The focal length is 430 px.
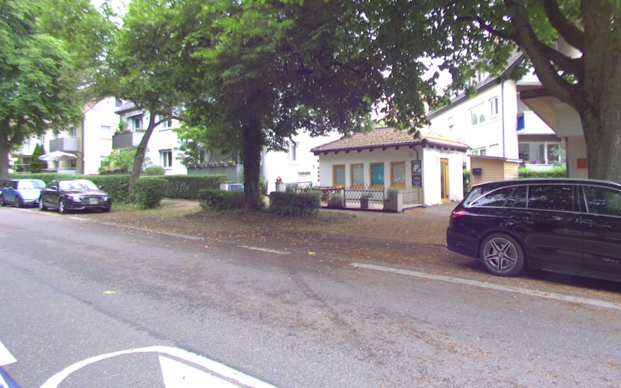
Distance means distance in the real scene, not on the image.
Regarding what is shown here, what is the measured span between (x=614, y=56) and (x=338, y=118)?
8618 mm

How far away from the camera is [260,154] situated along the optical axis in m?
15.1

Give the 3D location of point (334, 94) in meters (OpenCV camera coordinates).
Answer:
(0.87, -3.43, 15.23)

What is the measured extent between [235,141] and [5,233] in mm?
7530

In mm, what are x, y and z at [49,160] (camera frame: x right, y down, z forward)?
(-24216, -3096, 42694)

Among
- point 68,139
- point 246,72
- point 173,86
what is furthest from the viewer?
point 68,139

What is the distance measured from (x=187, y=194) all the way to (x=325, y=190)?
398 inches

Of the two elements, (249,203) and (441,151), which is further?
(441,151)

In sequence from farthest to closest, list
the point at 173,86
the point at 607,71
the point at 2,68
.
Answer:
the point at 2,68 > the point at 173,86 > the point at 607,71

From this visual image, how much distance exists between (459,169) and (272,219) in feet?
38.4

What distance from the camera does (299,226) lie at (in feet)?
41.6

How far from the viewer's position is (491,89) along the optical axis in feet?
81.5

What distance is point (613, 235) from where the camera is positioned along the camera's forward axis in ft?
16.1

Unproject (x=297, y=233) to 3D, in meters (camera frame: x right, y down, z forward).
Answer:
(-0.34, 1.03, 11.86)

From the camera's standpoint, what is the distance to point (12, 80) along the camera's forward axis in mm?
30361

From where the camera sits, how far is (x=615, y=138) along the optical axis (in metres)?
7.47

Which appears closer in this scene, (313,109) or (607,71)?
(607,71)

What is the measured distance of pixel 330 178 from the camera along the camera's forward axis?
2219cm

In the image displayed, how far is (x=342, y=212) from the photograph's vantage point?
57.4ft

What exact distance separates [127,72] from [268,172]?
1353cm

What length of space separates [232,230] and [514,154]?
1736 centimetres

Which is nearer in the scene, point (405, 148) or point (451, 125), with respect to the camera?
point (405, 148)

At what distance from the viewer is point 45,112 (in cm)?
3080
